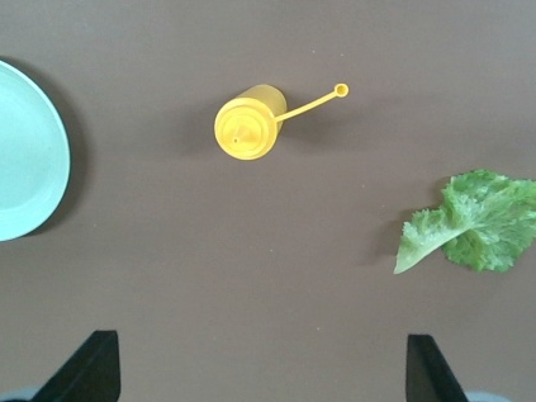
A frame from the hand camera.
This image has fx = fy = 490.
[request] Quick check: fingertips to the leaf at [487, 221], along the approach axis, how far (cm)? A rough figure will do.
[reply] About 34 cm.
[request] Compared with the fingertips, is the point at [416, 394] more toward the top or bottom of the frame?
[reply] Bottom.
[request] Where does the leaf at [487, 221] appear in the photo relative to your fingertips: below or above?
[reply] Above.
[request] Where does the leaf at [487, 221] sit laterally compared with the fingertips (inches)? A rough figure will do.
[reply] Right: 8 in.
